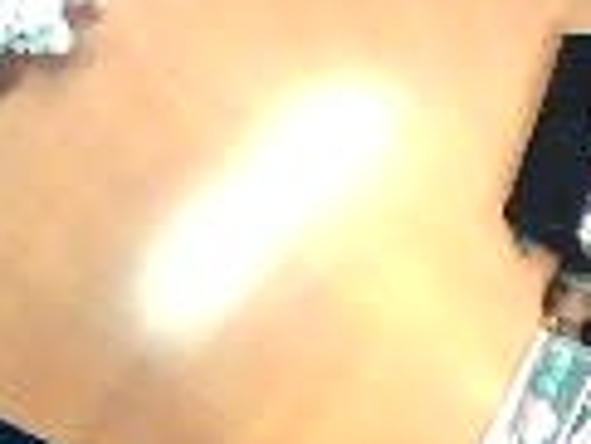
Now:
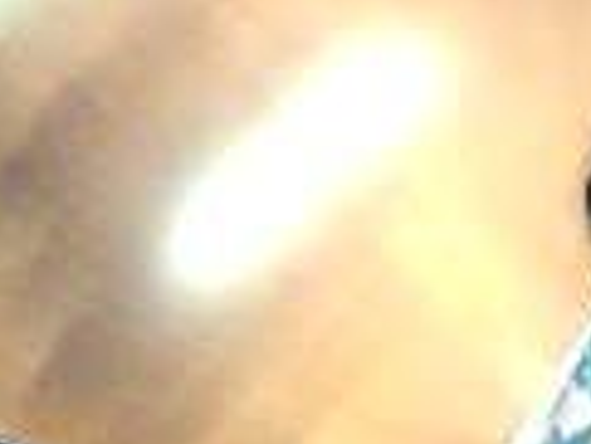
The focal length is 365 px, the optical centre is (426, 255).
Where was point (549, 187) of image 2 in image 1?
[474, 210]
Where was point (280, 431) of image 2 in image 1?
[236, 422]
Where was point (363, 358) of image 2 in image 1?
[304, 358]
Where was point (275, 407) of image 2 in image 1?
[230, 398]
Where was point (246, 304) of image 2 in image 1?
[201, 306]
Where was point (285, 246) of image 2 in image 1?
[230, 259]
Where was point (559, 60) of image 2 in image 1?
[457, 100]
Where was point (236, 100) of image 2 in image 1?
[189, 152]
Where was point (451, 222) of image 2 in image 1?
[370, 240]
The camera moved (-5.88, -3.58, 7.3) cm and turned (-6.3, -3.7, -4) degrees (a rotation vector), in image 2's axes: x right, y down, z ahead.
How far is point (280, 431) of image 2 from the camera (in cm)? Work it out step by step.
In image 1: (236, 422)
Lens distortion: too large to triangulate
Estimated depth ~ 30.4 cm
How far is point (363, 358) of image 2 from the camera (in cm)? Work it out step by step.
In image 1: (304, 358)
Lens distortion: too large to triangulate
Estimated depth ~ 34.1 cm
